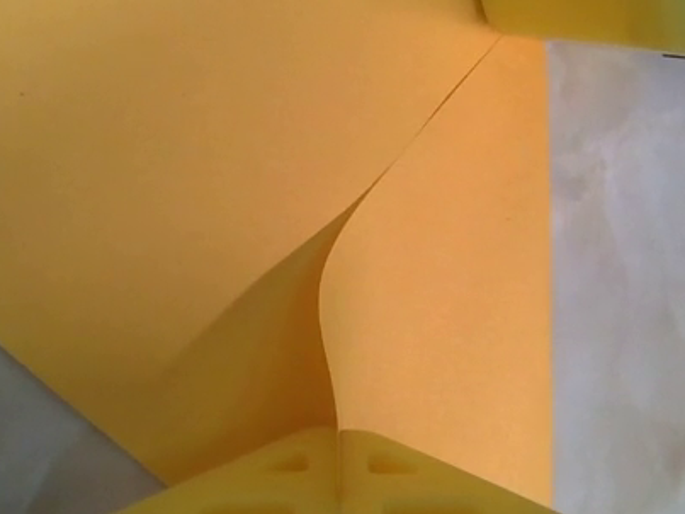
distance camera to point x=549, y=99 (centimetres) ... 11.5
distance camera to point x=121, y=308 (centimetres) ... 8.4
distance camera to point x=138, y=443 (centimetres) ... 8.6
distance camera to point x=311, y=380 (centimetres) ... 9.6
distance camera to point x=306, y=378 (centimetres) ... 9.6
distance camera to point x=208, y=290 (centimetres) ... 8.9
